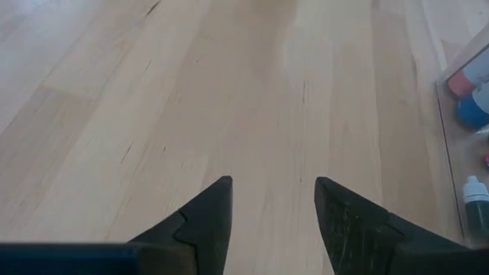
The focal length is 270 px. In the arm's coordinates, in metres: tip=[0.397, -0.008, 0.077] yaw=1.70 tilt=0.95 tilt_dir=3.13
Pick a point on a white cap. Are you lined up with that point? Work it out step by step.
White cap: pixel (476, 193)
Spot straight below the gripper: (238, 246)
Gap right in the image ≈ 0.181 m
Gap up in the image ≈ 0.042 m
Image right, in the arm's axes = (cos(yaw), sin(yaw)) = (cos(1.70), sin(1.70)) = (-0.129, 0.992)
Image up, in the arm's axes = (-sin(yaw), cos(yaw)) = (-0.992, -0.129)
Move = gap right · image right + gap up · image up = 0.181 · (-0.129, 0.992) + 0.042 · (-0.992, -0.129) = (-0.065, 0.174) m
Target = tip + move = (0.397, -0.008) + (-0.065, 0.174) = (0.332, 0.166) m
Distance to move = √((-0.065)² + 0.174²) = 0.186 m
Lined up (within 0.02 m)? 0.186 ≥ 0.02, so no
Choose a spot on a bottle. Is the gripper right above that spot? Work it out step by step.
Bottle: pixel (481, 214)
Spot straight below the gripper: (238, 246)
Gap right in the image ≈ 0.181 m
Gap up in the image ≈ 0.027 m
Image right, in the arm's axes = (cos(yaw), sin(yaw)) = (cos(1.70), sin(1.70)) = (-0.129, 0.992)
Image up, in the arm's axes = (-sin(yaw), cos(yaw)) = (-0.992, -0.129)
Move = gap right · image right + gap up · image up = 0.181 · (-0.129, 0.992) + 0.027 · (-0.992, -0.129) = (-0.050, 0.176) m
Target = tip + move = (0.397, -0.008) + (-0.050, 0.176) = (0.347, 0.168) m
Distance to move = √((-0.050)² + 0.176²) = 0.183 m
Lined up (within 0.02 m)? 0.183 ≥ 0.02, so no
